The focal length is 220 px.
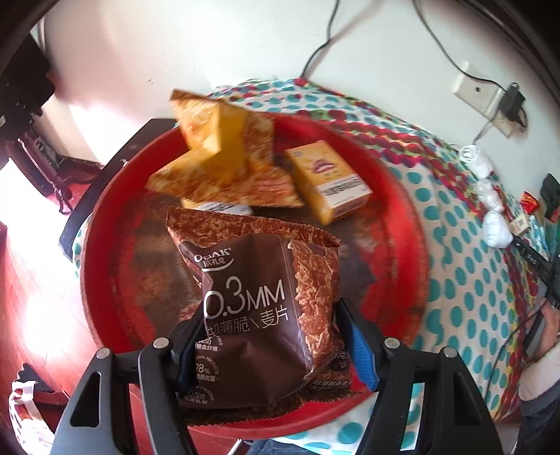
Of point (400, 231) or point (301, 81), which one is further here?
point (301, 81)

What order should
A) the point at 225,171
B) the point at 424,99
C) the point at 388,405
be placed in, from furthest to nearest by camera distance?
1. the point at 424,99
2. the point at 225,171
3. the point at 388,405

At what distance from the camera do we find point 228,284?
0.09m

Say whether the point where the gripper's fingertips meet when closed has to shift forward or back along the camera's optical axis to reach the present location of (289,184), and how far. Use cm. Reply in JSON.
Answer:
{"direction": "forward", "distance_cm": 4.7}

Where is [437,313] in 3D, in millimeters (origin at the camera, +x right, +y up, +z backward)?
(154, -68, -155)

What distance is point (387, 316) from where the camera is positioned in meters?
0.17

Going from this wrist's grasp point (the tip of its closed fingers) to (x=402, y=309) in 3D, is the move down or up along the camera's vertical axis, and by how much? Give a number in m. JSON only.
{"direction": "down", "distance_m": 0.023}

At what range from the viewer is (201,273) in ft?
0.30

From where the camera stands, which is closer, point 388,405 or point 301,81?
point 388,405

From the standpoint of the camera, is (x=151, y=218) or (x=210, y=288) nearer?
(x=210, y=288)

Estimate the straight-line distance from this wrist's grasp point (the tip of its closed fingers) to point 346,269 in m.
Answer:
0.09

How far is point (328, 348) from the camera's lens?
8.3cm

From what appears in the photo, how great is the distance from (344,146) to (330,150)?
2.4 centimetres

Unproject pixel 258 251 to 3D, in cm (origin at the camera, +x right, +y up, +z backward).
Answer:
(-0.8, -0.5, -9.9)

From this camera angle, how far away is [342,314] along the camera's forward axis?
99 millimetres

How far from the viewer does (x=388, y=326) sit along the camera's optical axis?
15.7cm

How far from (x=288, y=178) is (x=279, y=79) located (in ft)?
1.12

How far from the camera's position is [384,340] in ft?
0.24

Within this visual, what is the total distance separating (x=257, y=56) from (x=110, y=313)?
0.50m

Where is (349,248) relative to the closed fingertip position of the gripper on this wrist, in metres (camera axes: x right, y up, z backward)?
(0.070, 0.028, -0.067)

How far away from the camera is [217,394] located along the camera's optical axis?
0.218 ft

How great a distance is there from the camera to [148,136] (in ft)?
1.60

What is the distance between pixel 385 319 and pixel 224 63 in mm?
547

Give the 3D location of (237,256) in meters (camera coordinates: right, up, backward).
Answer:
(-0.018, -0.007, -0.096)

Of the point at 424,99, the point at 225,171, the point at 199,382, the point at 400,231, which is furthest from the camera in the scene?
the point at 424,99

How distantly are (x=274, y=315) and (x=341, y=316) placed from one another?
3.6 cm

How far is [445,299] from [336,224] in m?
0.15
